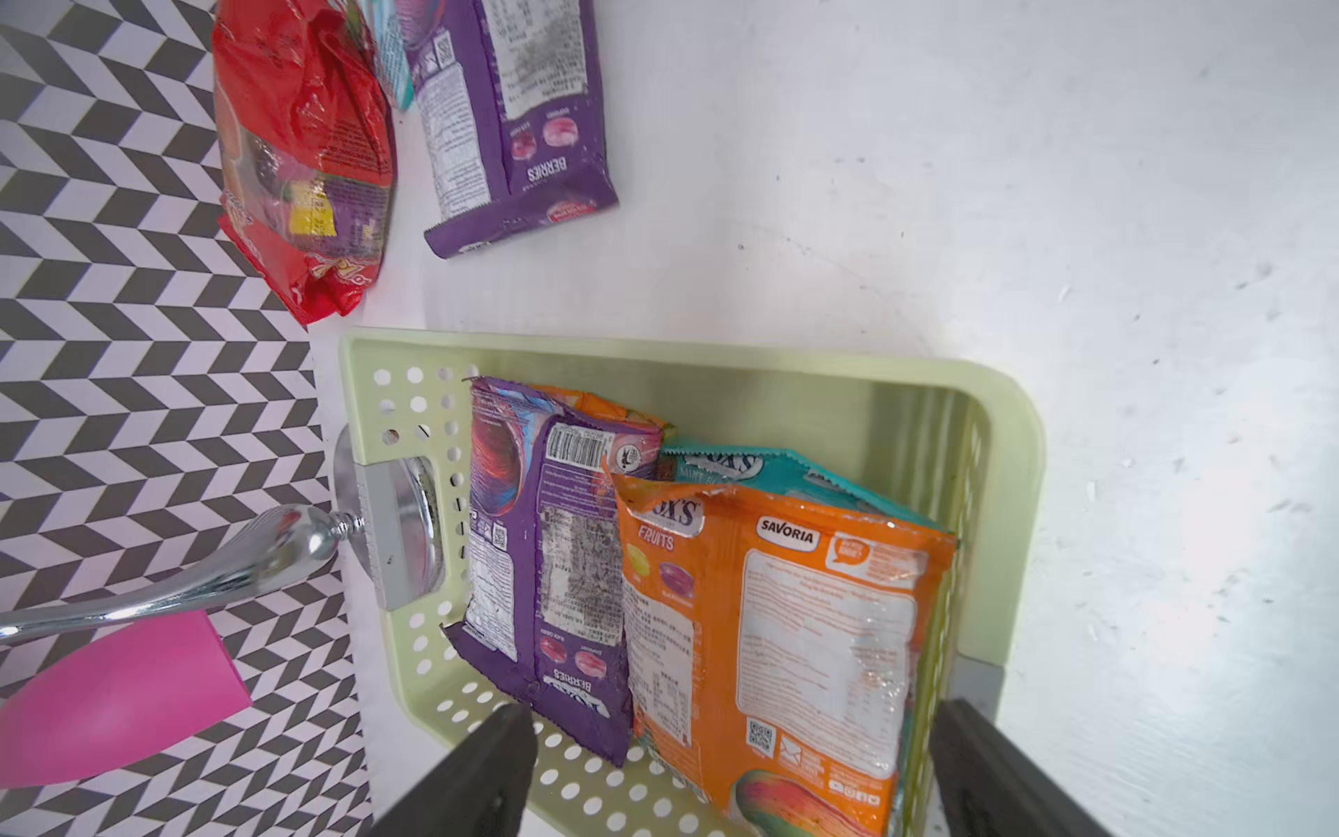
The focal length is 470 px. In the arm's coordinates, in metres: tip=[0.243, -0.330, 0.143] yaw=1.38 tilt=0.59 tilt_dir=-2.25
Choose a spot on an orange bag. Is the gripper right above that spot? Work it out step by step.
Orange bag: pixel (778, 594)
Where the gripper would land: (812, 583)
Offset right in the picture ≈ -0.011 m
Offset up in the picture ≈ -0.006 m
Picture right, in the arm's axes = (cos(yaw), sin(yaw)) = (cos(1.38), sin(1.38)) = (0.190, 0.982)
Picture up, in the arm's axes = (-sin(yaw), cos(yaw)) = (-0.982, 0.190)
Move = offset right × picture right + offset up × picture up = -0.011 × (0.190, 0.982) + (-0.006) × (-0.982, 0.190) = (0.004, -0.012) m
Goal = tip + move = (0.243, -0.330) + (0.004, -0.012) = (0.247, -0.342) m
Length of the move = √(0.004² + (-0.012)²) = 0.013 m
Lined up (within 0.02 m)? 0.013 < 0.02, so yes
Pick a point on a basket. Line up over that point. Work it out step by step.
Basket: pixel (927, 428)
Where the gripper would land: (812, 583)
Offset right in the picture ≈ 0.023 m
Offset up in the picture ≈ 0.039 m
Picture right, in the arm's axes = (cos(yaw), sin(yaw)) = (cos(1.38), sin(1.38)) = (0.190, 0.982)
Picture up, in the arm's axes = (-sin(yaw), cos(yaw)) = (-0.982, 0.190)
Move = offset right × picture right + offset up × picture up = 0.023 × (0.190, 0.982) + 0.039 × (-0.982, 0.190) = (-0.034, 0.030) m
Goal = tip + move = (0.243, -0.330) + (-0.034, 0.030) = (0.209, -0.300) m
Length of the move = √((-0.034)² + 0.030²) = 0.045 m
Lined up to begin with (within 0.02 m)? 0.045 ≥ 0.02, so no
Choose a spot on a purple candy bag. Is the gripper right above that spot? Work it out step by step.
Purple candy bag: pixel (504, 65)
Where the gripper would land: (812, 583)
Offset right in the picture ≈ -0.178 m
Offset up in the picture ≈ 0.196 m
Picture right, in the arm's axes = (cos(yaw), sin(yaw)) = (cos(1.38), sin(1.38)) = (0.190, 0.982)
Picture up, in the arm's axes = (-sin(yaw), cos(yaw)) = (-0.982, 0.190)
Move = offset right × picture right + offset up × picture up = -0.178 × (0.190, 0.982) + 0.196 × (-0.982, 0.190) = (-0.226, -0.138) m
Goal = tip + move = (0.243, -0.330) + (-0.226, -0.138) = (0.017, -0.468) m
Length of the move = √((-0.226)² + (-0.138)²) = 0.265 m
Lined up (within 0.02 m)? 0.265 ≥ 0.02, so no
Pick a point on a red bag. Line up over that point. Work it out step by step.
Red bag: pixel (300, 102)
Where the gripper would land: (812, 583)
Offset right in the picture ≈ -0.305 m
Offset up in the picture ≈ 0.195 m
Picture right, in the arm's axes = (cos(yaw), sin(yaw)) = (cos(1.38), sin(1.38)) = (0.190, 0.982)
Picture up, in the arm's axes = (-sin(yaw), cos(yaw)) = (-0.982, 0.190)
Move = offset right × picture right + offset up × picture up = -0.305 × (0.190, 0.982) + 0.195 × (-0.982, 0.190) = (-0.249, -0.262) m
Goal = tip + move = (0.243, -0.330) + (-0.249, -0.262) = (-0.006, -0.592) m
Length of the move = √((-0.249)² + (-0.262)²) = 0.361 m
Lined up to begin with (within 0.02 m)? 0.361 ≥ 0.02, so no
